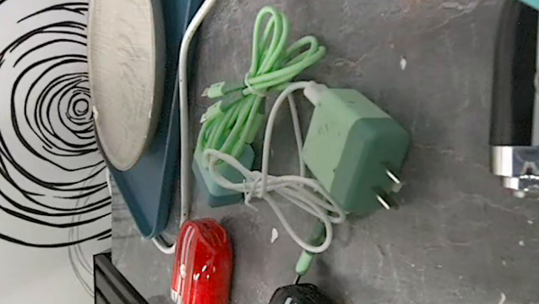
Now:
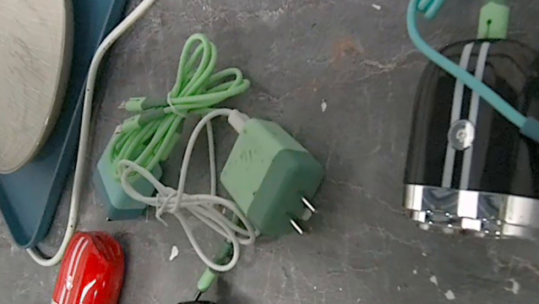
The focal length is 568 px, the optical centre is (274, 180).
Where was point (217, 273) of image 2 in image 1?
[314, 254]
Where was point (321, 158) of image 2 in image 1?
[405, 122]
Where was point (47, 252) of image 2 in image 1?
[169, 240]
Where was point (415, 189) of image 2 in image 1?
[502, 151]
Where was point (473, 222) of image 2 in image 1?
out of view
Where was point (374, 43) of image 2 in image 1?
out of view
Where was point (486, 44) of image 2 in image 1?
out of view
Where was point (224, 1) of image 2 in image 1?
out of view
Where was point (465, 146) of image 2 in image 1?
out of view
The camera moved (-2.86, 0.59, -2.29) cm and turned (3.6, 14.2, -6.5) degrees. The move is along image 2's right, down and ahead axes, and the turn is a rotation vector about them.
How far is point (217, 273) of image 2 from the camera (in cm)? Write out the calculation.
Match in image 1: (314, 254)
Lens distortion: small, but non-square pixels can throw off triangulation
Depth by eye ≈ 34.3 cm
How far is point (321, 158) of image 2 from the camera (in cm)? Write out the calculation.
Match in image 1: (405, 122)
Lens distortion: small
Without the rotation = (405, 122) rotated by (-3.6, -14.2, 6.5) degrees = (266, 166)
Shift in x = 266 − 321 = -55 px
Pixels from centre = 266 − 274 = -8 px
Depth = (focal length × move right − pixels from centre × move ahead) / shift = (568 × (-2.86) − (-8) × (-2.29)) / (-55) = (-1624.48 − 18.32) / (-55) = -1642.8 / (-55) = 29.9 cm
